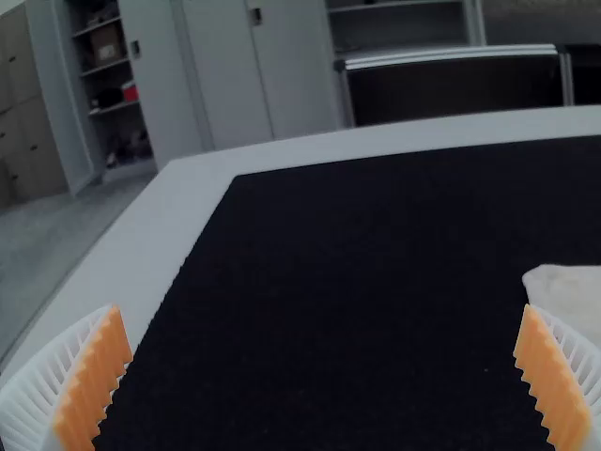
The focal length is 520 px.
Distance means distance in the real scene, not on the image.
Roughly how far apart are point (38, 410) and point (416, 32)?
3825mm

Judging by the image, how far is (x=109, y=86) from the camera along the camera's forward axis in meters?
3.722

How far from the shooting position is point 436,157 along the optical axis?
82.0 cm

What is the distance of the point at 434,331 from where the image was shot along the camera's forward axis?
43.1cm

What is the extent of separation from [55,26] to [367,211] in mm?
3586

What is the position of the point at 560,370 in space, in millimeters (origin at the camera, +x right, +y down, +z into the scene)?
(49, 29, 95)

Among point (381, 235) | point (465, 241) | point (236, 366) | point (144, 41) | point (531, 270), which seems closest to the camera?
point (236, 366)

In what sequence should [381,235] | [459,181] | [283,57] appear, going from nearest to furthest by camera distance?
[381,235], [459,181], [283,57]

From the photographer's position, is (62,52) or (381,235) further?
(62,52)

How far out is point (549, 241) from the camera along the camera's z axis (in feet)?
1.723

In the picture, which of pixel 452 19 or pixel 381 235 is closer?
pixel 381 235

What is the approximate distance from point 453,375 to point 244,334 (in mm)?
201

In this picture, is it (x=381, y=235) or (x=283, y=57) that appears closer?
(x=381, y=235)

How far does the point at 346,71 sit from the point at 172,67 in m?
2.169

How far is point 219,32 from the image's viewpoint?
10.834 feet

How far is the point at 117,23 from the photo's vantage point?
11.116ft

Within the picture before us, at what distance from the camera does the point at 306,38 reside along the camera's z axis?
3.278 m

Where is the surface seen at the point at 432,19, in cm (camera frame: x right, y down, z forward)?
(77.2, -158.7, 344.7)

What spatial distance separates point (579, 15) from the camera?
3.369 meters

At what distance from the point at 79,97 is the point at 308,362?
3.823m

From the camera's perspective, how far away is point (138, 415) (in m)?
0.384

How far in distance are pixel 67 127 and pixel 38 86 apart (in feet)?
1.585

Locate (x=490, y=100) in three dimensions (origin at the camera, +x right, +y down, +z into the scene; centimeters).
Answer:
(52.9, -43.7, 155.8)
